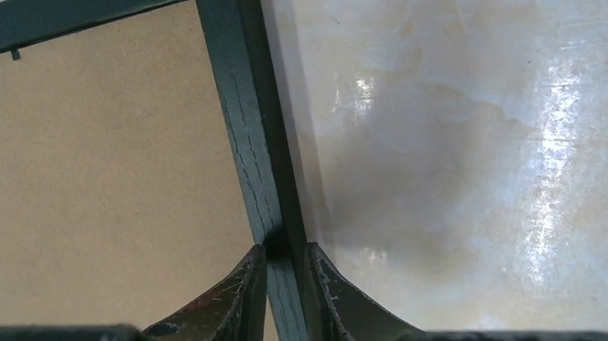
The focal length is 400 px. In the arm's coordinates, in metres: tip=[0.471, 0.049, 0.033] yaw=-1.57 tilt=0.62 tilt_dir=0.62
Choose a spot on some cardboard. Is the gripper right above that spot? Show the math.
Cardboard: pixel (72, 158)
Going straight down, the gripper lands at: (288, 248)
Error right in the image ≈ -0.114 m
Error up in the image ≈ 0.021 m
Image right, in the arm's axes = (cos(yaw), sin(yaw)) = (cos(-1.57), sin(-1.57)) = (0.001, -1.000)
Image up, in the arm's axes = (-sin(yaw), cos(yaw)) = (1.000, 0.001)
Move = error right · image right + error up · image up = -0.114 · (0.001, -1.000) + 0.021 · (1.000, 0.001) = (0.021, 0.114) m
Goal = tip + move = (0.471, 0.049) + (0.021, 0.114) = (0.492, 0.163) m
Distance to move = √(0.021² + 0.114²) = 0.116 m
Lined up (within 0.02 m)? 0.116 ≥ 0.02, so no
